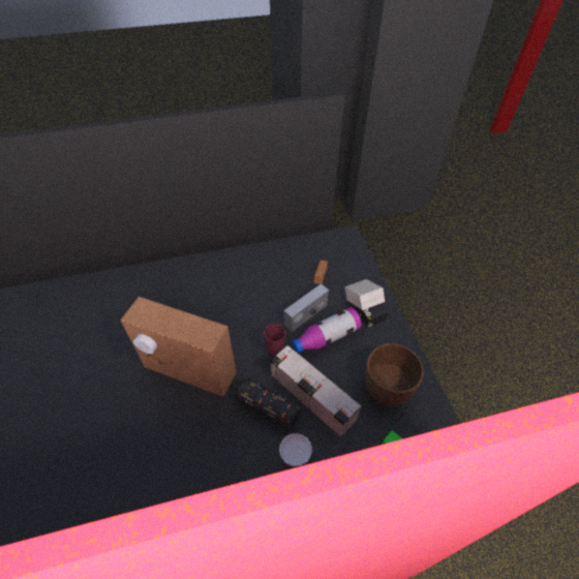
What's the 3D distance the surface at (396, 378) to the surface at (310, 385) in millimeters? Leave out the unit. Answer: 212
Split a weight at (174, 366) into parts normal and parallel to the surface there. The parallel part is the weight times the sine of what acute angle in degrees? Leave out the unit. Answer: 89
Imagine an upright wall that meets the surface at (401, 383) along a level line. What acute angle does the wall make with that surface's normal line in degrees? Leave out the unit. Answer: 0
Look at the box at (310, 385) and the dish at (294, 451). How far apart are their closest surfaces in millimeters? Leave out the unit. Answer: 55
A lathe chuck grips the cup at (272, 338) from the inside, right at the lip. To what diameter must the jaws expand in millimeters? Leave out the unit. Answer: 45
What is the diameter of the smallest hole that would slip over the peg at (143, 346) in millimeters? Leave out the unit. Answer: 45
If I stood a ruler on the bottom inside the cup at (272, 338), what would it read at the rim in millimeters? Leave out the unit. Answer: 68
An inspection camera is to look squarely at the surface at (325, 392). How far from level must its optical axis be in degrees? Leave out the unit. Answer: 90
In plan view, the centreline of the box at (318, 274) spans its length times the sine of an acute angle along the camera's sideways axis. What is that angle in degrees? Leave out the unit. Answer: 17
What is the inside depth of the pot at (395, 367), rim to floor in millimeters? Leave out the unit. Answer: 71
